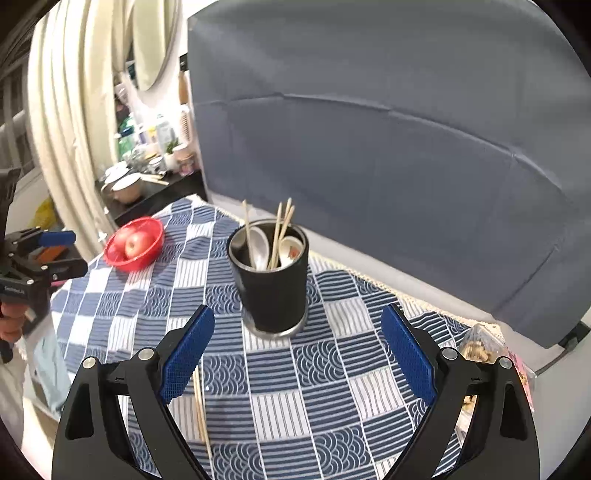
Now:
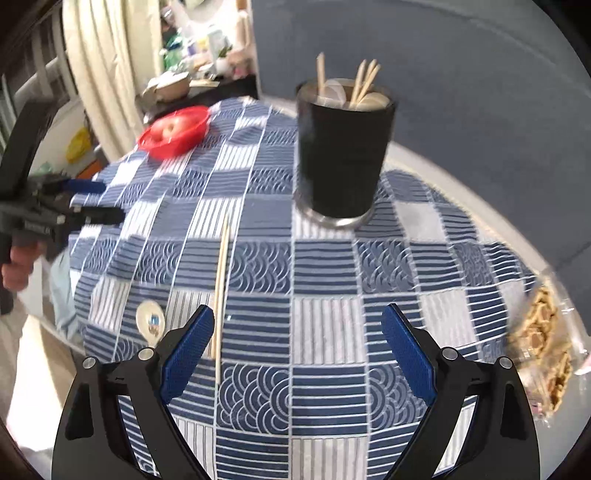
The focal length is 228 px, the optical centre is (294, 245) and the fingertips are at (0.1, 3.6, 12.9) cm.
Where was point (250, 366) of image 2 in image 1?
[230, 444]
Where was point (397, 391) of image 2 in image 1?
[338, 449]
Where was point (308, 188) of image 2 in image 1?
[250, 315]
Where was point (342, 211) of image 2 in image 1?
[279, 328]
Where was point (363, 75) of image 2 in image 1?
[282, 214]
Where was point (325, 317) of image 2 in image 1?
[276, 407]
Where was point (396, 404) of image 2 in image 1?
[340, 458]
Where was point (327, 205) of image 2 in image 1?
[266, 326]
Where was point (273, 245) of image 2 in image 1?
[230, 358]
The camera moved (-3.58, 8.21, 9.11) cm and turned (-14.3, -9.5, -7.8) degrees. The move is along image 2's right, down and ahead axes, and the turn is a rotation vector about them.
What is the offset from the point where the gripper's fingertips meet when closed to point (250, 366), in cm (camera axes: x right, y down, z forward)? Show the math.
In image 1: (230, 444)
Lens distortion: too large to triangulate
Estimated depth ≈ 19.8 cm
Right of the camera ≈ -4.3 cm
Down from the camera ≈ 11.8 cm
From the fingertips = (right, down, depth) - fingertips = (-4.3, 11.8, 19.8) - (0.1, 3.6, 12.9) = (-4.4, 8.2, 6.9) cm
Between the fingers? no
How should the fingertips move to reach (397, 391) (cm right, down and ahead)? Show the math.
In image 1: (338, 449)
Lens distortion: too large to triangulate
Estimated depth ≈ 17.4 cm
Right of the camera ≈ 10.1 cm
Down from the camera ≈ 14.5 cm
From the fingertips = (right, down, depth) - fingertips = (10.1, 14.5, 17.4) - (0.1, 3.6, 12.9) = (10.0, 10.9, 4.5) cm
Between the fingers? no
